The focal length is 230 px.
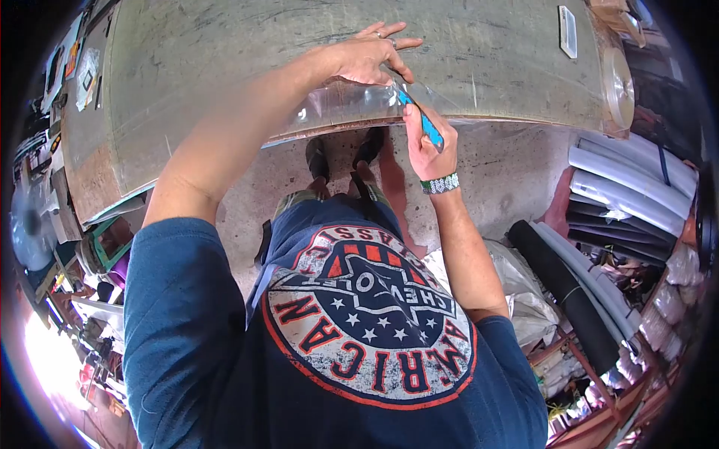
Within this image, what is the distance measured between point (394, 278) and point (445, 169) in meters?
0.167

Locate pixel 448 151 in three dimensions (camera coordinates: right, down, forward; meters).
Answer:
(0.117, -0.097, 0.292)

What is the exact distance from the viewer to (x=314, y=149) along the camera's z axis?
1.141m

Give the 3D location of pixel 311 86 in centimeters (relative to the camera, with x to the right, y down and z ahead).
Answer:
(-6.1, -15.6, 22.8)

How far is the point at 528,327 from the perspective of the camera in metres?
1.026

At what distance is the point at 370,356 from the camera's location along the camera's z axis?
6.40 inches

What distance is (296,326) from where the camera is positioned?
16.8 cm

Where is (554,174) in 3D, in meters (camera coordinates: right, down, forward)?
(1.699, -0.416, 1.495)

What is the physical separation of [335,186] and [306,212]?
2.577ft

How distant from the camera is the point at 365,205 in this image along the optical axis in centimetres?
53.8

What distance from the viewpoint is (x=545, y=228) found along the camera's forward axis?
5.027 feet

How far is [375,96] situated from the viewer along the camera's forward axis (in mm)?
344

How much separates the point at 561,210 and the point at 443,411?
2.401m

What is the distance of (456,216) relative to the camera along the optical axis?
318mm

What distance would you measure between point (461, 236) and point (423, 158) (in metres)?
0.126

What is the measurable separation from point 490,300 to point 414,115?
0.299 metres

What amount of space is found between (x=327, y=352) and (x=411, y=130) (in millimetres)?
287

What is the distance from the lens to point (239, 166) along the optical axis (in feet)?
0.668
